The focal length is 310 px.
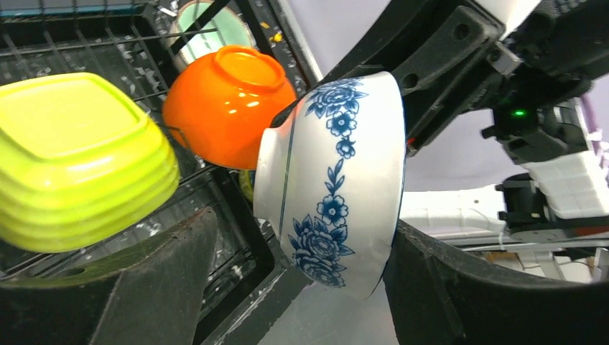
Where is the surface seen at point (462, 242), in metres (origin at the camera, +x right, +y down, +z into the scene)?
(0.266, 0.109, 0.503)

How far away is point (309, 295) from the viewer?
598mm

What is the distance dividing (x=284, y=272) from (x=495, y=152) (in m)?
0.521

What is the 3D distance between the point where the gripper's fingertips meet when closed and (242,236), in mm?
388

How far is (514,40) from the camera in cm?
20.3

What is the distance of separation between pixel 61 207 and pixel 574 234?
0.546 m

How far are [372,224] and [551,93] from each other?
0.219 meters

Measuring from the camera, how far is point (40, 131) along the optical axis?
148 mm

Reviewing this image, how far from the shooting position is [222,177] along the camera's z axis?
1.556 feet

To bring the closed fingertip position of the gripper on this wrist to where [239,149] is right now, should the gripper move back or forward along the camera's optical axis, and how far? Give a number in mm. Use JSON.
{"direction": "forward", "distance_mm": 81}

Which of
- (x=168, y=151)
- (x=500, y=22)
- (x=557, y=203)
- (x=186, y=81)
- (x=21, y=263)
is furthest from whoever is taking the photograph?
(x=557, y=203)

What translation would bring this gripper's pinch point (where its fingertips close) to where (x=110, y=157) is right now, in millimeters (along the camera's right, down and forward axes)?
(-93, -27, 7)

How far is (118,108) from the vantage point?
177 millimetres

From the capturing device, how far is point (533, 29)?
192mm

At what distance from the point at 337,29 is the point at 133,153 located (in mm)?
705

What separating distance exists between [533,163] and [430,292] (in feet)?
1.077

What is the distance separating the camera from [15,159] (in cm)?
13.9

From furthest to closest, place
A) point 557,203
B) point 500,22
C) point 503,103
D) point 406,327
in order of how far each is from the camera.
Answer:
1. point 557,203
2. point 503,103
3. point 500,22
4. point 406,327

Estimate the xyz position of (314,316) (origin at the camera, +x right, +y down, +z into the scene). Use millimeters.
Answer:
(29, 271, 594)

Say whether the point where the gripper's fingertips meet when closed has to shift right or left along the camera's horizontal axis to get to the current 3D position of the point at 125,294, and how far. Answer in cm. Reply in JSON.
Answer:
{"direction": "left", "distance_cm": 3.6}

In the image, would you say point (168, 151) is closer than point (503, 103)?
Yes

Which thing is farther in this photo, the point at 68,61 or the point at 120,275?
the point at 68,61

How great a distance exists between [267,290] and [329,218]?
17.94 inches

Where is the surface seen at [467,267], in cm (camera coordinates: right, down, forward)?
(4.1, 2.3, 7.6)

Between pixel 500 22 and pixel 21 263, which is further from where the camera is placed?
pixel 21 263

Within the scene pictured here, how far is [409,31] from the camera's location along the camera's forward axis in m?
0.176

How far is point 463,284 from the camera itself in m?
0.065
